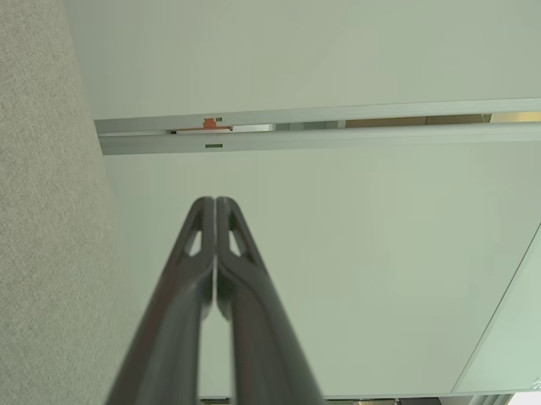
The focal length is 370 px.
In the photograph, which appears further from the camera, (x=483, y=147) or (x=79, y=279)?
(x=483, y=147)

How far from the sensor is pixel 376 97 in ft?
2.413

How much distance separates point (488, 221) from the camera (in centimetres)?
92.4

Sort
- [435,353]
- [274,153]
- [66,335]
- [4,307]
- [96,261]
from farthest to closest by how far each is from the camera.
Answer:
[435,353]
[274,153]
[96,261]
[66,335]
[4,307]

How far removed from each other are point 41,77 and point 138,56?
0.419 metres

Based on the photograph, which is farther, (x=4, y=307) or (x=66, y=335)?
(x=66, y=335)

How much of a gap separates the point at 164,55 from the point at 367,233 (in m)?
0.591

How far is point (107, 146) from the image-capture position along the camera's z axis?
722 millimetres

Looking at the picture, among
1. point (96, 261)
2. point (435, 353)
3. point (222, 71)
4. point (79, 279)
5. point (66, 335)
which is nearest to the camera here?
point (66, 335)

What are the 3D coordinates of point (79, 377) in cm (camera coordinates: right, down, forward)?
(-17.3, 16.2, 31.8)

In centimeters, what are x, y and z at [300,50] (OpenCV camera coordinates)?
(5.2, -27.2, 66.9)

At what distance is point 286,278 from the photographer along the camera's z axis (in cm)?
96.0

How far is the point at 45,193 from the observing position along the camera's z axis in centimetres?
26.1

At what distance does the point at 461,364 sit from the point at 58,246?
1.220 meters

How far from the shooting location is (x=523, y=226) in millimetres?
943

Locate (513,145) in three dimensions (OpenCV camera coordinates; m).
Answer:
(0.480, -0.116, 0.821)

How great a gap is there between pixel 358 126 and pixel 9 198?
2.175 feet

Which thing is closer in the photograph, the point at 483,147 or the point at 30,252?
the point at 30,252

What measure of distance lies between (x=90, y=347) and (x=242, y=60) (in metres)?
0.531

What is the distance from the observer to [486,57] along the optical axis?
0.718 m

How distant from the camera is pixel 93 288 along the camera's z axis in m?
0.356

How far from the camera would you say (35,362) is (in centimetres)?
24.3

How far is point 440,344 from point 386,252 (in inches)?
14.74
